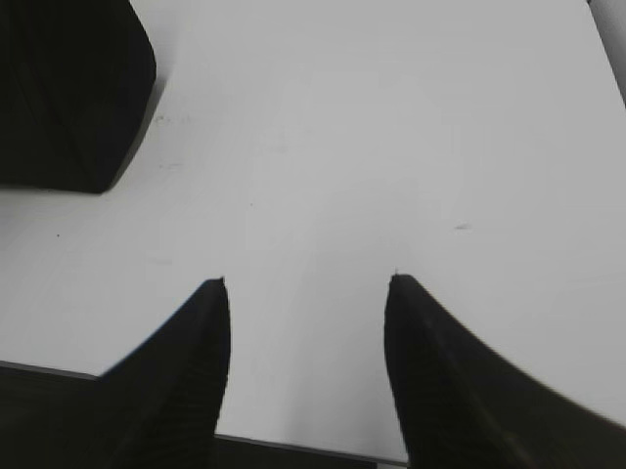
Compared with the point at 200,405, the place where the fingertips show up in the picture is higher.
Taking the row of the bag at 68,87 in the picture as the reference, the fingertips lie below it.
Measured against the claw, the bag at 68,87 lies left.
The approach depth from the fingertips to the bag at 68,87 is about 25 cm.
